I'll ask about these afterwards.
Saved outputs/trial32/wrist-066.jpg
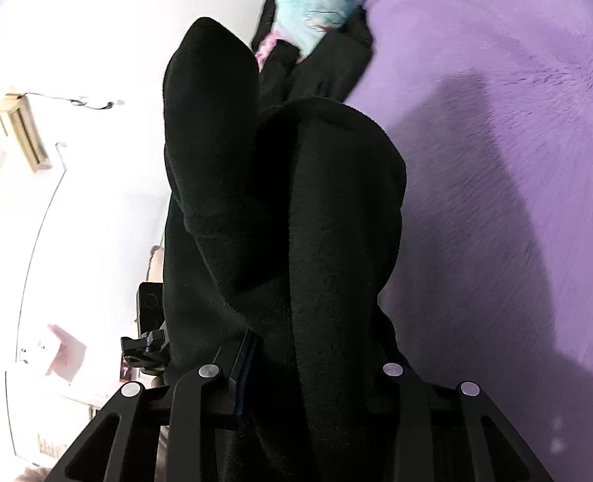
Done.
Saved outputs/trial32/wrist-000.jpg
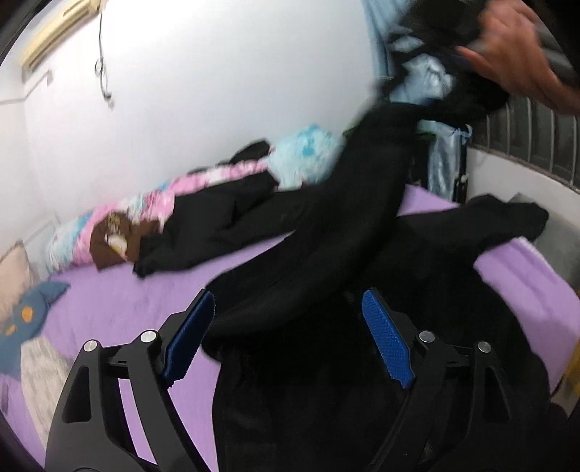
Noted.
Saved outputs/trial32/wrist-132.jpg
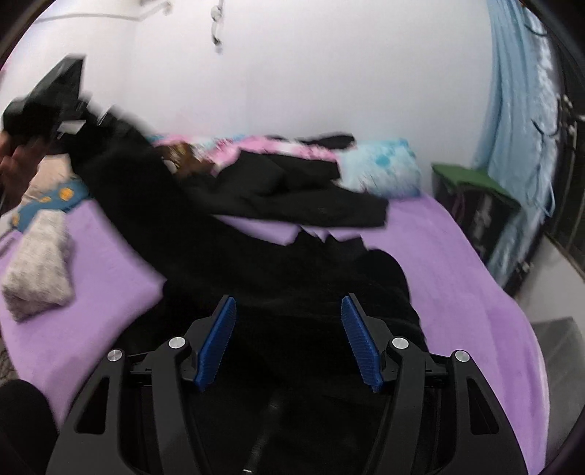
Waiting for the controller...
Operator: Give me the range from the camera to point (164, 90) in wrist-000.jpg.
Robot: approx. 0.94 metres
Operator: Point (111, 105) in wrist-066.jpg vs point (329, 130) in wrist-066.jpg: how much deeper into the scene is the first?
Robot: approx. 1.00 metres
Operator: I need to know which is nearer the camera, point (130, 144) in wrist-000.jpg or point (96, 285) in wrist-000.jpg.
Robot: point (96, 285) in wrist-000.jpg
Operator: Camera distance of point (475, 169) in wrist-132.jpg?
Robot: approx. 0.92 metres
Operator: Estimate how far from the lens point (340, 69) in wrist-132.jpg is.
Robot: approx. 0.92 metres
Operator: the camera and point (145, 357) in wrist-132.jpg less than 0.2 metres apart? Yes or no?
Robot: yes
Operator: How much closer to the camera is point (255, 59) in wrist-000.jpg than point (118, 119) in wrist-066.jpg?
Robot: 0.26 metres
